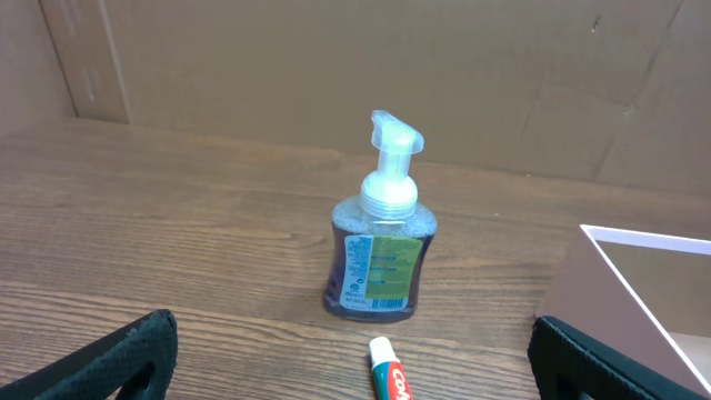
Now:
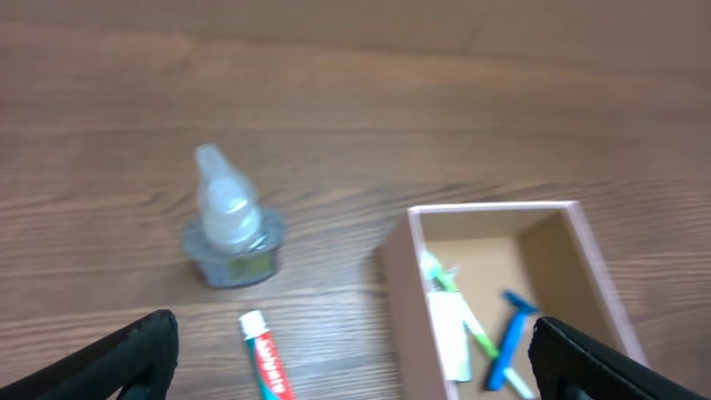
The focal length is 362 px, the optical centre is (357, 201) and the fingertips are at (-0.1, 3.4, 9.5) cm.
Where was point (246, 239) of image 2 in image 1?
[401, 202]
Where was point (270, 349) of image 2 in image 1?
[401, 382]
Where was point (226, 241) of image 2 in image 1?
[381, 196]
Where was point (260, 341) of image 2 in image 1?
[389, 369]
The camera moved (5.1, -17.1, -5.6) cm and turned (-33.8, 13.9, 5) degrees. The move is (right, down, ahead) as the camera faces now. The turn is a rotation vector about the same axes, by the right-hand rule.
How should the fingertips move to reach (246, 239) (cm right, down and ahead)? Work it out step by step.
In image 1: (401, 202)
Lens distortion: small
Corrected for the turn = (401, 202) rotated by (33.8, -13.9, -5) degrees = (299, -42)
Shift in y = -42 - 239 = -281 px
Pixels from centre = -42 - 201 = -243 px
Depth = (focal length * move down - pixels from centre * move ahead) / shift = (362 * (-17.1) - (-243) * (-5.6)) / (-281) = (-6190.2 - 1360.8) / (-281) = -7551 / (-281) = 26.9 cm
Right of the camera = (x - centre x) * depth / focal length = (246 - 357) * 26.9 / 362 = -8.2 cm
Down from the camera = (y - centre y) * depth / focal length = (239 - 201) * 26.9 / 362 = 2.8 cm
Offset = (right, down, depth) - fingertips = (-8.2, 2.8, 26.9) - (-0.1, 3.4, 9.5) = (-8.1, -0.6, 17.4) cm
If I closed now, would that point be between the fingertips? no
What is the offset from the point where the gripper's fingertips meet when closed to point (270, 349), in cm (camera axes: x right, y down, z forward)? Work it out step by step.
In image 1: (401, 382)
Lens distortion: small
Corrected for the turn = (401, 382) rotated by (33.8, -13.9, -5) degrees = (315, 154)
Shift in y = 154 - 349 = -195 px
Pixels from centre = 154 - 201 = -47 px
Depth = (focal length * move down - pixels from centre * move ahead) / shift = (362 * (-17.1) - (-47) * (-5.6)) / (-195) = (-6190.2 - 263.2) / (-195) = -6453.4 / (-195) = 33.1 cm
Right of the camera = (x - centre x) * depth / focal length = (270 - 357) * 33.1 / 362 = -8.0 cm
Down from the camera = (y - centre y) * depth / focal length = (349 - 201) * 33.1 / 362 = 13.5 cm
Offset = (right, down, depth) - fingertips = (-8.0, 13.5, 33.1) - (-0.1, 3.4, 9.5) = (-7.9, 10.1, 23.6) cm
If I closed now, would that point be between the fingertips? no
